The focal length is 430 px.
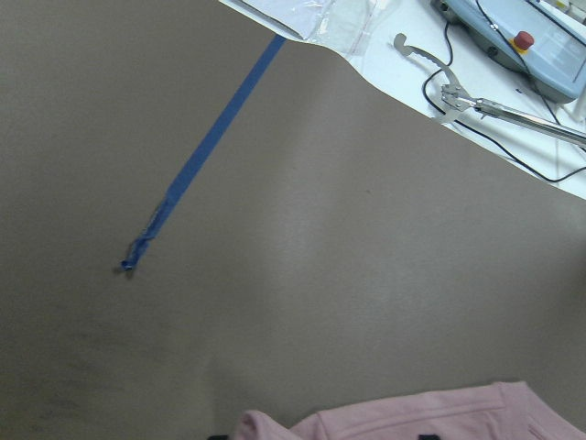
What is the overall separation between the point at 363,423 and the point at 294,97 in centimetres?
24.5

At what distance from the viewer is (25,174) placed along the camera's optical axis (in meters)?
0.245

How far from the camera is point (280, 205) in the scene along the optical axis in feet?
0.965

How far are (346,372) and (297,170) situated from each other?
0.144 m

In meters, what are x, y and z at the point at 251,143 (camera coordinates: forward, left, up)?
(0.312, 0.031, 0.058)

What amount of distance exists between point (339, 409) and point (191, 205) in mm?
150

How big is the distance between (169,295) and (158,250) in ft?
0.093

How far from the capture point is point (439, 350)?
0.282m

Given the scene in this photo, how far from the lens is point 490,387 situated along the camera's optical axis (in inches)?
11.06

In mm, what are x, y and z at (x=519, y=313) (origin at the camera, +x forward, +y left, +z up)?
(321, -171, -68)

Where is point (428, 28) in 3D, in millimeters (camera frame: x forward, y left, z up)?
(677, -214, 308)

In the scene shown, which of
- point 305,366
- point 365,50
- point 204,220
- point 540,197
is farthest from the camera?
point 365,50

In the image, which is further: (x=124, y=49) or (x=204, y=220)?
(x=124, y=49)

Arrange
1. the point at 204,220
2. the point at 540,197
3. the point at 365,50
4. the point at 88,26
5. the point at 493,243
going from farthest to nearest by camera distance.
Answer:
the point at 365,50, the point at 540,197, the point at 493,243, the point at 88,26, the point at 204,220

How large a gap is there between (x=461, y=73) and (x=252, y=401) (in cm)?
59.6

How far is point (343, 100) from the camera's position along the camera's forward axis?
0.368m

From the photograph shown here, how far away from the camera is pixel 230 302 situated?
0.820 ft

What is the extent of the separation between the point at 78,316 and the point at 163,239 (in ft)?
0.203

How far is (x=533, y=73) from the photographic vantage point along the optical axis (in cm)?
66.8

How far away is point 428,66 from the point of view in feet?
2.055

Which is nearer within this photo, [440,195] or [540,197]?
[440,195]

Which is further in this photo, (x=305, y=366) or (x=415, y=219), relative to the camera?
(x=415, y=219)

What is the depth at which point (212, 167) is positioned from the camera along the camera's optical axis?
0.954 ft
